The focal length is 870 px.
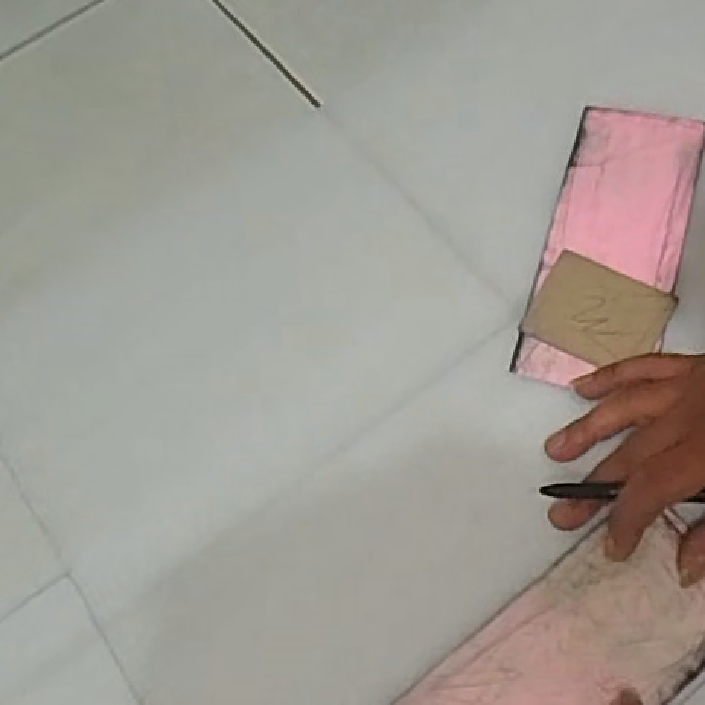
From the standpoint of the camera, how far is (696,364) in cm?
41.2

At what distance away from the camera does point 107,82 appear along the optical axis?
592 millimetres

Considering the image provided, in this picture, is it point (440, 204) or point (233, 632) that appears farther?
point (440, 204)

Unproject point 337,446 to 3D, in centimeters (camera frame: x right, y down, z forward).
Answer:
(-0.7, 5.0, 46.7)

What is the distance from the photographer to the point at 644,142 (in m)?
0.50

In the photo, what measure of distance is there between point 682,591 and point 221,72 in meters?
0.43

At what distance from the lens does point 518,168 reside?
1.695 feet

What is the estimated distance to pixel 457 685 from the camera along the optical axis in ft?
1.31

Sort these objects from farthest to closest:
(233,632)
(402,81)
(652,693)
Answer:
(402,81), (233,632), (652,693)

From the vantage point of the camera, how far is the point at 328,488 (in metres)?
0.46

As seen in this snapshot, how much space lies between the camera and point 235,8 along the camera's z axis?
61.3 centimetres

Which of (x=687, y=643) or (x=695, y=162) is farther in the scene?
(x=695, y=162)

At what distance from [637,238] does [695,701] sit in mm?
245

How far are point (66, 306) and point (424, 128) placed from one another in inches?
9.43

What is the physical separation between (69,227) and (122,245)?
0.117ft

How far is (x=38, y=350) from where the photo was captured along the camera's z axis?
0.53m

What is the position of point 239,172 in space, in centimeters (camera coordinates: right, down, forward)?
(-6.8, -11.2, 55.9)

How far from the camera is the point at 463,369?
18.56 inches

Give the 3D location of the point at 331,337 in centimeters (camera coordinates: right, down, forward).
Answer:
(-1.0, -0.9, 49.9)

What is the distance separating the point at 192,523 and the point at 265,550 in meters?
0.04

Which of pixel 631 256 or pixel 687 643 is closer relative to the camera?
pixel 687 643

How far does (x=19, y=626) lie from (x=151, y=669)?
71 millimetres

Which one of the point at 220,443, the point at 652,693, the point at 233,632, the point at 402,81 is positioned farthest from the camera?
the point at 402,81
